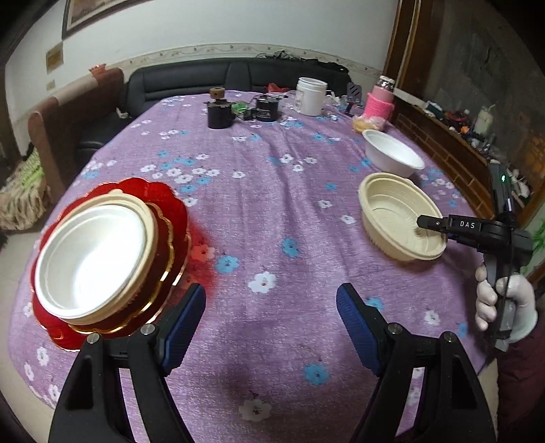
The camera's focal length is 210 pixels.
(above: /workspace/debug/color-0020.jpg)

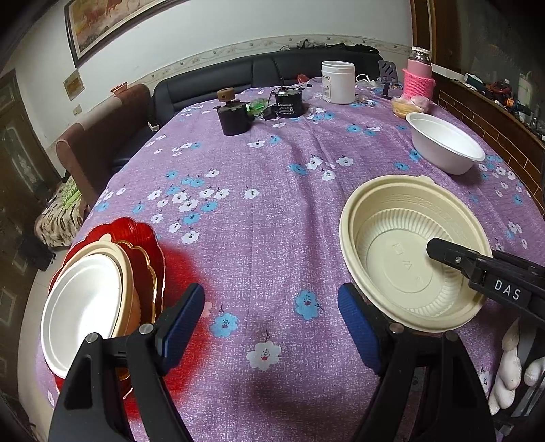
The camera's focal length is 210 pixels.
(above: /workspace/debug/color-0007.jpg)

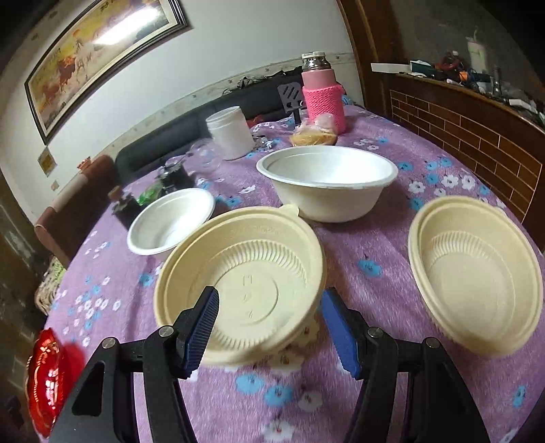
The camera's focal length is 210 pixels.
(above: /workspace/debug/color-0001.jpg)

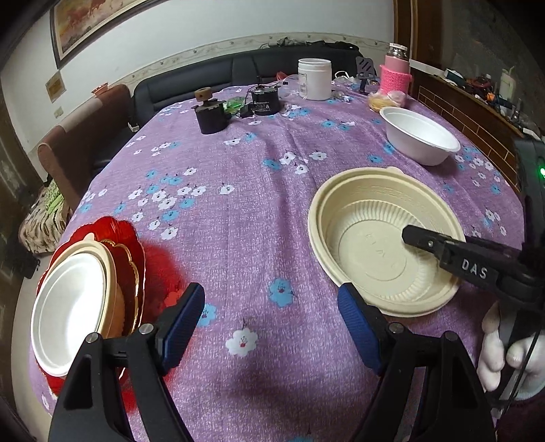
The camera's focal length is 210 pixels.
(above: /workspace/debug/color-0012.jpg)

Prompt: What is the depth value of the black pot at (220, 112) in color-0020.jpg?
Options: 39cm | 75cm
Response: 39cm

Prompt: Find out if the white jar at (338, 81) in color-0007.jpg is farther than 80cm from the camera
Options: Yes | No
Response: No

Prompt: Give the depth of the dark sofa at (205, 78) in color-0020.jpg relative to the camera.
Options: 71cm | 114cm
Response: 114cm

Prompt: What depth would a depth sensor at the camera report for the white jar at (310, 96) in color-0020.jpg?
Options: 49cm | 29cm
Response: 49cm

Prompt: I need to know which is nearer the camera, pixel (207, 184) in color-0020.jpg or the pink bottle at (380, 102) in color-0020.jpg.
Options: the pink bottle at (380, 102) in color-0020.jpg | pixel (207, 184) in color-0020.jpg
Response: pixel (207, 184) in color-0020.jpg

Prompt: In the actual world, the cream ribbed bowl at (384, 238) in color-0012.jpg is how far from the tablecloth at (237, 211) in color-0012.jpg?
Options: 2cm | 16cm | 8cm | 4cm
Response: 16cm

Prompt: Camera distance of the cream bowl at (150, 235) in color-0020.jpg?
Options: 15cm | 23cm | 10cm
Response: 15cm

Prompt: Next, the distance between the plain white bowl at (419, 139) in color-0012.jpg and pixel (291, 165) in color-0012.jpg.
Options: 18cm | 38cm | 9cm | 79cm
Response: 18cm

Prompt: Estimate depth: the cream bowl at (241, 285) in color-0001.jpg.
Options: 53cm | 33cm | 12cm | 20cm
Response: 20cm

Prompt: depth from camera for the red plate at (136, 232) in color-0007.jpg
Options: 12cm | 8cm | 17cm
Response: 17cm

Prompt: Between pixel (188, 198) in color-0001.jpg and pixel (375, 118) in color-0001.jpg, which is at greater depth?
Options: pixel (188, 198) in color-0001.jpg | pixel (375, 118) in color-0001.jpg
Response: pixel (375, 118) in color-0001.jpg

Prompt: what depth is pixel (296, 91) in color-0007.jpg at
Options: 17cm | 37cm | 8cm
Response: 37cm

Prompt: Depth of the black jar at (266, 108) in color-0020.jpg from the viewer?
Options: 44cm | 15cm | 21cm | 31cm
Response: 44cm

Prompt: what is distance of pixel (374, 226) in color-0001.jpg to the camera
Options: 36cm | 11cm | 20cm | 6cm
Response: 20cm

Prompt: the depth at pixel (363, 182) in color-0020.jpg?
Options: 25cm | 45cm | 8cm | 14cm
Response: 25cm

